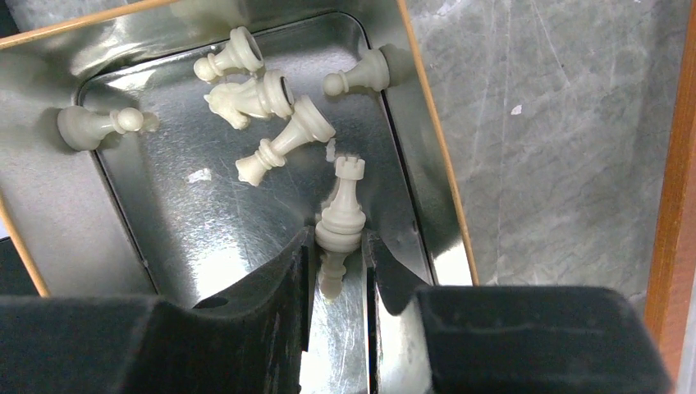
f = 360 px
- What's the depth to pixel (349, 43) in centimetres? Tell me briefly.
- Its depth is about 14.2 cm.
- How far is it from pixel (299, 39) over to pixel (260, 78) in centimetres? Tell me briefly.
- About 2.4 cm, straight-line.
- Which one is deeper in the image, pixel (607, 263) or pixel (260, 78)? Tell me briefly.
- Pixel (607, 263) sits farther back.
